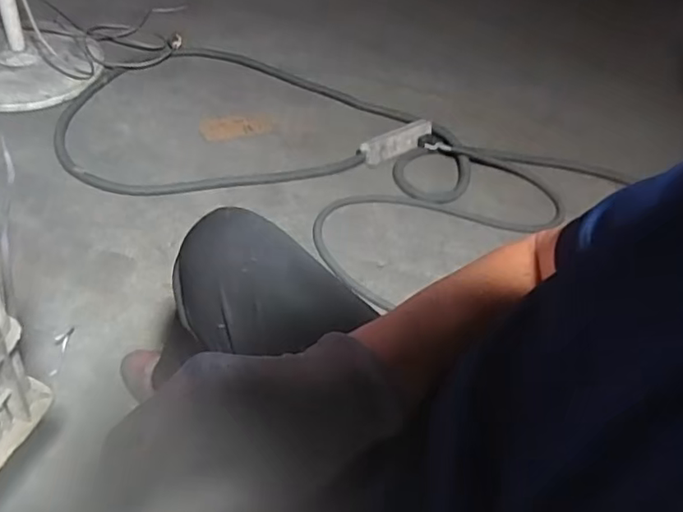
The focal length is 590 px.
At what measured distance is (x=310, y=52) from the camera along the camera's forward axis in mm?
1515

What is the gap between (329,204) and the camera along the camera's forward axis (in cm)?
116.7

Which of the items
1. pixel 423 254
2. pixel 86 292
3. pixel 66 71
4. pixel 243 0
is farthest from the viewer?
pixel 243 0

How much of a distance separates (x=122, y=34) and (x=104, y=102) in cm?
26.5

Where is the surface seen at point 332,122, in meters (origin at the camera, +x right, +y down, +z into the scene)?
(-0.022, -0.298, 1.307)

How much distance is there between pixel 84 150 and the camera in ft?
3.759

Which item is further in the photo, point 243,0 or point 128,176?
point 243,0

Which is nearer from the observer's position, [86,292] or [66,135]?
[86,292]

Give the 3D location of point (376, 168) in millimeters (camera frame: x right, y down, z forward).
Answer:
(71, -185, 1234)

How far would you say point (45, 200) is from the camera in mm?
1052

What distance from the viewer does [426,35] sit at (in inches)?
60.36

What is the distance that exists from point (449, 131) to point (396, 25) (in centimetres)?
36.5

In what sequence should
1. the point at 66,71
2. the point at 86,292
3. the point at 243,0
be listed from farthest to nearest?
the point at 243,0 → the point at 66,71 → the point at 86,292

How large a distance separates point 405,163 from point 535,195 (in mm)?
265

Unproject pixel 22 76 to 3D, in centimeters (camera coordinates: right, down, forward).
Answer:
(-70.1, -39.5, 122.1)

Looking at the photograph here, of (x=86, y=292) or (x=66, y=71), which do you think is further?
(x=66, y=71)

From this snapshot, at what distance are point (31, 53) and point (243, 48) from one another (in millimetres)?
511

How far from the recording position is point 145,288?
978mm

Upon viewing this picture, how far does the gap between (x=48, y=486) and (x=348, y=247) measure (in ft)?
1.983

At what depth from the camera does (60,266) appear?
0.973 meters

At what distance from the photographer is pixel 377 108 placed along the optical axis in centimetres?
131.8

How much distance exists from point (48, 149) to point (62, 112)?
10.9 cm

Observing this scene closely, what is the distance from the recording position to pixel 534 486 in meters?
0.235
